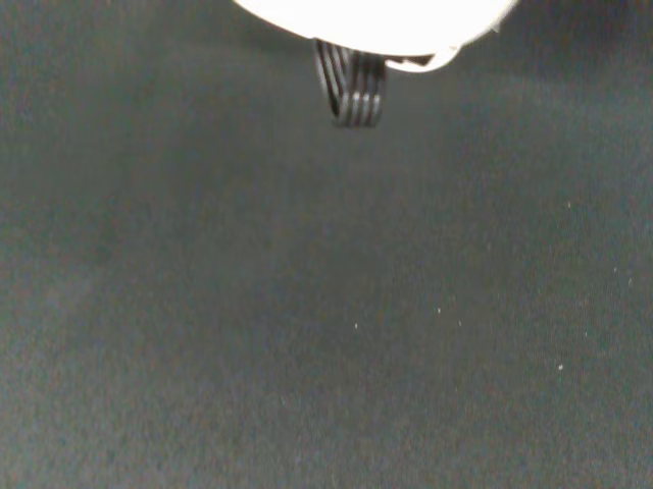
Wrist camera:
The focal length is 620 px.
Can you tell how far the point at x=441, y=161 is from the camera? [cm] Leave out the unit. 23.0
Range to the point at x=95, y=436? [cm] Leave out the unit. 22.9
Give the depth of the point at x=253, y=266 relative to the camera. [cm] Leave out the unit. 23.2
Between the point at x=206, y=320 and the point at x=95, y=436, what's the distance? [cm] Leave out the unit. 5.8
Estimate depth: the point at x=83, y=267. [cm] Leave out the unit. 24.2
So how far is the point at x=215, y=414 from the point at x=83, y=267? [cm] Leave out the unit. 7.7
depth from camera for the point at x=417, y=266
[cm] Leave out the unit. 22.4
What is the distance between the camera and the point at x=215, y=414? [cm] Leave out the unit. 22.5
